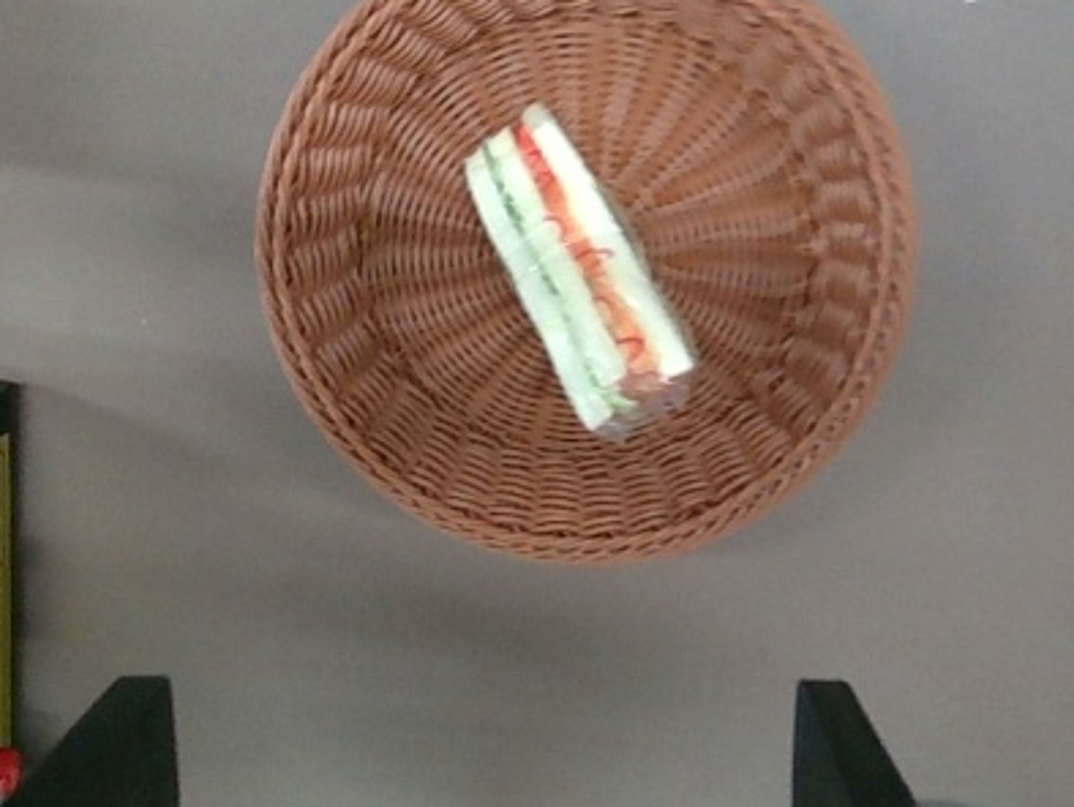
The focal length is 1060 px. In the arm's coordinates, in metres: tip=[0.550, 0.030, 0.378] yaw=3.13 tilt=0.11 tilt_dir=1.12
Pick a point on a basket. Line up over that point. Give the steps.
Basket: pixel (584, 233)
Spot straight below the gripper: (568, 308)
Offset right in the image ≈ 0.007 m
Offset up in the image ≈ 0.028 m
Image right, in the arm's axes = (cos(yaw), sin(yaw)) = (cos(3.13), sin(3.13)) = (-1.000, 0.012)
Image up, in the arm's axes = (-sin(yaw), cos(yaw)) = (-0.012, -1.000)
Move = offset right · image right + offset up · image up = 0.007 · (-1.000, 0.012) + 0.028 · (-0.012, -1.000) = (-0.007, -0.028) m
Target = tip + move = (0.550, 0.030) + (-0.007, -0.028) = (0.543, 0.002) m
Distance to move = √((-0.007)² + (-0.028)²) = 0.029 m
Already lined up (within 0.02 m)? 0.029 ≥ 0.02, so no
